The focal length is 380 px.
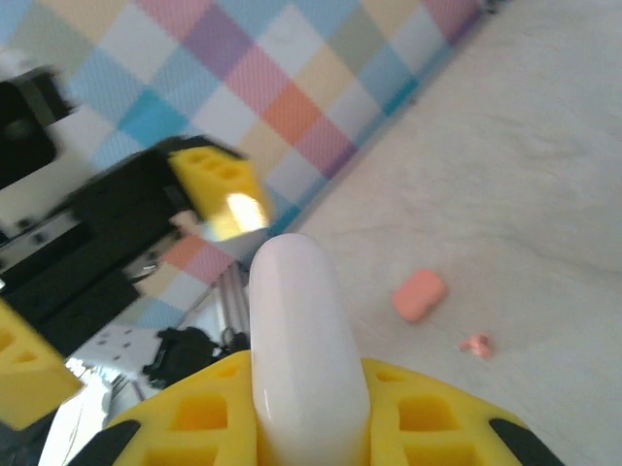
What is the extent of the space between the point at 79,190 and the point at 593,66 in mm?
542

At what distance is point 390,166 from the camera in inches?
24.17

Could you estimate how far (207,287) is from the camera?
0.841 m

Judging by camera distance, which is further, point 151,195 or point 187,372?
point 187,372

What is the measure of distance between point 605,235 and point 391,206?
0.269 m

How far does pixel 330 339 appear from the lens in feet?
0.230

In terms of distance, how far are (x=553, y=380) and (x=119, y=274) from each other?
0.329 m

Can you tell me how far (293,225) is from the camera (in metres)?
0.756

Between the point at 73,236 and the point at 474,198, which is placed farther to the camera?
the point at 474,198

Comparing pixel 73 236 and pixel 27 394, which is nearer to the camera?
pixel 27 394

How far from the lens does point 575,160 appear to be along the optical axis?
391 mm

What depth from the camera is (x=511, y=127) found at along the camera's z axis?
0.478 meters

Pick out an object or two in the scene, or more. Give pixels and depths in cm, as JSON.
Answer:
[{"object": "pink case", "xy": [420, 294], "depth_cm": 41.4}]

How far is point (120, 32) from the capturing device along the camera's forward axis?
58.1 cm

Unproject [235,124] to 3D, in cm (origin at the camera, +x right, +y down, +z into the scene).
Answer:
(-12.9, -20.0, 69.4)

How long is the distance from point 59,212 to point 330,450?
19.1 cm

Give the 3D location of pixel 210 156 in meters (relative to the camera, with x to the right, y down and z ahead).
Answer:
(-0.051, -0.041, 0.201)

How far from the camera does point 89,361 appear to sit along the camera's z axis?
1.469ft
